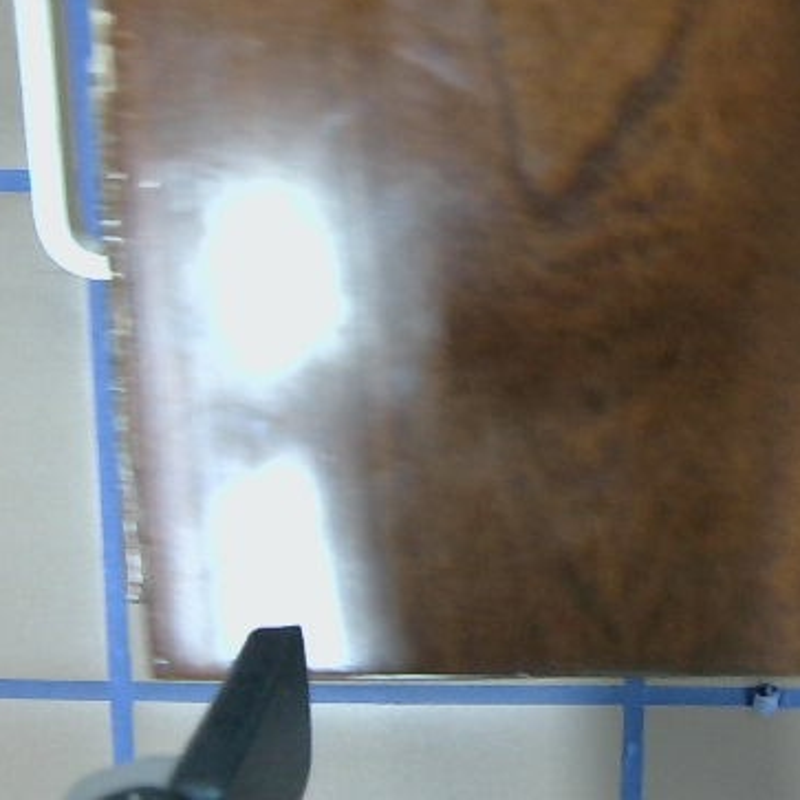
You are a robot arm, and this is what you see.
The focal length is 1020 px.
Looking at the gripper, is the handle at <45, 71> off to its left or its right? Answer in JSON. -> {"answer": "left"}
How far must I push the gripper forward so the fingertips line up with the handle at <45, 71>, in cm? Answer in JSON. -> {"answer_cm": 13.4}
